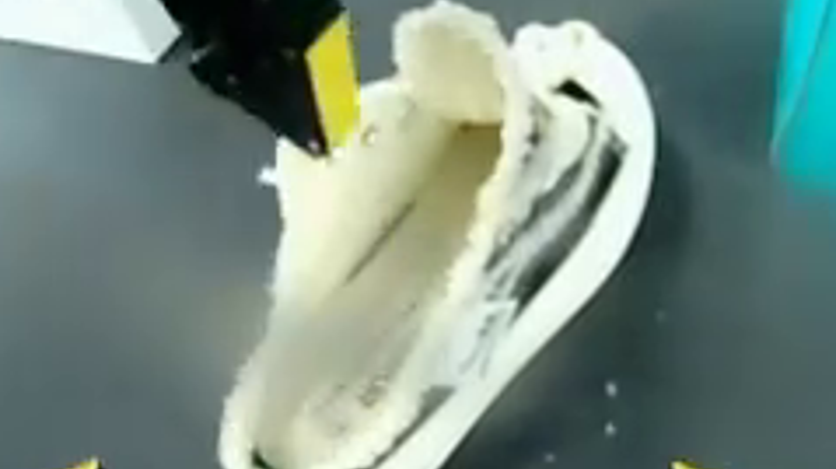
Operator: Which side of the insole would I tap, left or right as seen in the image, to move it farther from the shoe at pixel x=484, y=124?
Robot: right
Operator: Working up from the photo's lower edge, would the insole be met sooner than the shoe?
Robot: yes
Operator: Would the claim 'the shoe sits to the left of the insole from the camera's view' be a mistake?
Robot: yes
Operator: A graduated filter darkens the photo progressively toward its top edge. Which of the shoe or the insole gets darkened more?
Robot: the shoe
